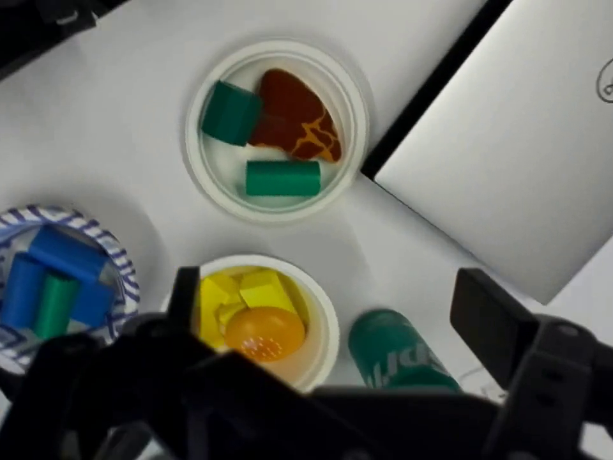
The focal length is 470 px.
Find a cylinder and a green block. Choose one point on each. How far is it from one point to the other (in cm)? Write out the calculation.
Cylinder: at (282, 178), depth: about 39.3 cm
Green block: at (55, 306), depth: about 40.5 cm
Gap across the image: about 22.3 cm
Depth gap = 40.5 - 39.3 = 1.2 cm
Straight-line distance = sqrt(gap across the image^2 + depth gap^2) = sqrt(22.3^2 + 1.2^2) = 22.3 cm
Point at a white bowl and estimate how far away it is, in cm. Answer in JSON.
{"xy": [327, 319], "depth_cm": 39.3}
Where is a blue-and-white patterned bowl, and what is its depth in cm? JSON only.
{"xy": [126, 271], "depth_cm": 39.6}
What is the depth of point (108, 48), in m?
0.37
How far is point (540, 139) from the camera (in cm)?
37.8
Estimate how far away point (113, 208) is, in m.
0.41
